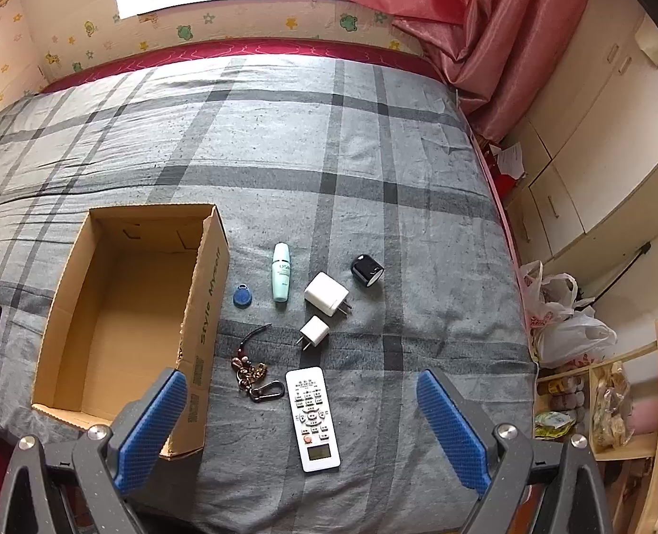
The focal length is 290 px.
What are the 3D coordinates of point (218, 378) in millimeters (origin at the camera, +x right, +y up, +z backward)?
(-143, -146, -344)

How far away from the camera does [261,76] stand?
2.188ft

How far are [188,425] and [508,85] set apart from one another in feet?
4.726

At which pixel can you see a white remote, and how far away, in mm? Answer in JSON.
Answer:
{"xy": [313, 418], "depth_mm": 322}

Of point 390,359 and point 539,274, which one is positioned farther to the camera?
point 539,274

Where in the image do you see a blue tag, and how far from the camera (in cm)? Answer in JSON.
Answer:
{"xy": [243, 295], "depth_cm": 40.1}

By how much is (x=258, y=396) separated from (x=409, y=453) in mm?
213

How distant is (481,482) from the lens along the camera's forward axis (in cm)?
5.9

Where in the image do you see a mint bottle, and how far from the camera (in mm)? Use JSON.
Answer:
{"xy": [281, 279], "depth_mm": 403}

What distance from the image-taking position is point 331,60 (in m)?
0.730

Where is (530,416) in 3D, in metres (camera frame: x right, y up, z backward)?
(0.334, -0.231, -0.344)

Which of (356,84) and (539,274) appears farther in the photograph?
(539,274)

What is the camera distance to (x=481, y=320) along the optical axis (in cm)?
41.5

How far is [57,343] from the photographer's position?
9.69 inches

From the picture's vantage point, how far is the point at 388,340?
0.391 meters

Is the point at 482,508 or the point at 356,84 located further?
the point at 356,84

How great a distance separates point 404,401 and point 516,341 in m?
0.224

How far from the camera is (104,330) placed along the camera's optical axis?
1.121 feet

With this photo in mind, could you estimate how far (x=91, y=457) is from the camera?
47mm

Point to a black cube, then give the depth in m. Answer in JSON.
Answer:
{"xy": [366, 270], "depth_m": 0.413}

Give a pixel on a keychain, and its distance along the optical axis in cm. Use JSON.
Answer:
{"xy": [258, 375], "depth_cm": 35.2}

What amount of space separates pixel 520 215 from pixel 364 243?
108.4cm
